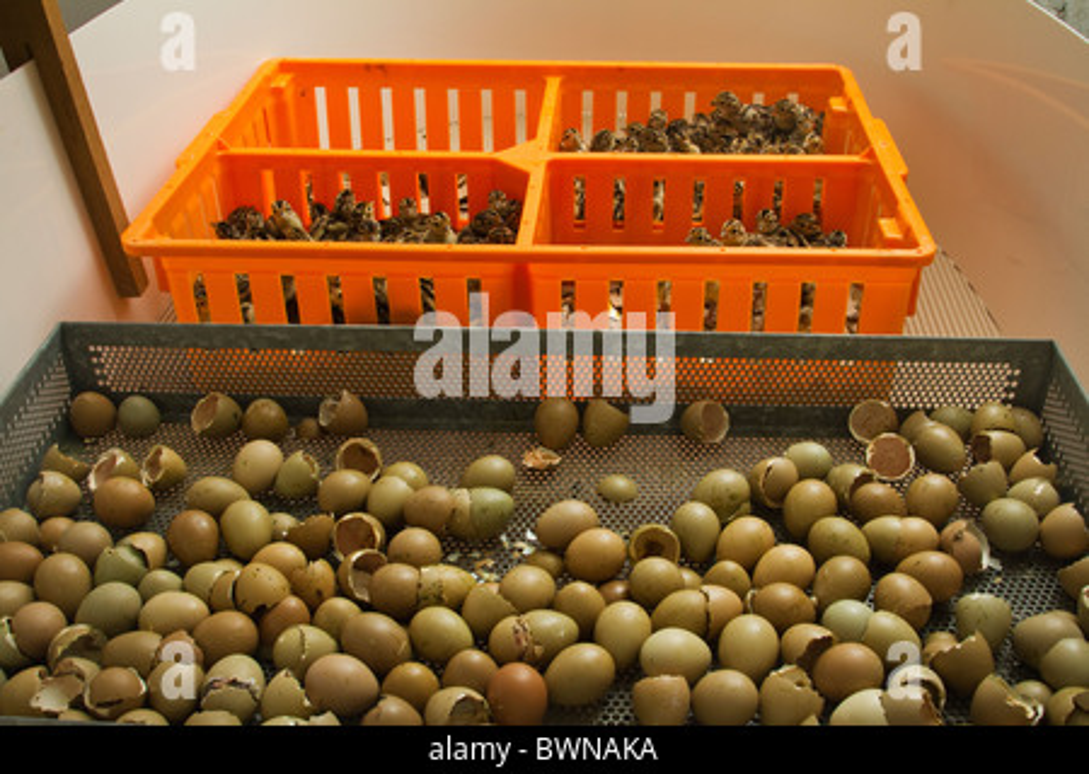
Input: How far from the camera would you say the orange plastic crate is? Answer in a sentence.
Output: The camera sees the orange plastic crate at a depth of 1275 mm.
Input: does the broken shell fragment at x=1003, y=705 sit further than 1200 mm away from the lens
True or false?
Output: False
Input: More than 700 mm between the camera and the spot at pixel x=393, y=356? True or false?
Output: True
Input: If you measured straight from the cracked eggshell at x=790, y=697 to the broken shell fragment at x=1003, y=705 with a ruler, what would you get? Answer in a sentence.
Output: The distance from the cracked eggshell at x=790, y=697 to the broken shell fragment at x=1003, y=705 is 119 mm.
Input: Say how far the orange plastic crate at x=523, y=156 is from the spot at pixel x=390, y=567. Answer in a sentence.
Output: The actual distance between the orange plastic crate at x=523, y=156 and the spot at pixel x=390, y=567 is close to 416 mm.
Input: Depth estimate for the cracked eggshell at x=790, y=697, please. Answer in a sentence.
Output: The cracked eggshell at x=790, y=697 lies at roughly 922 mm from the camera.
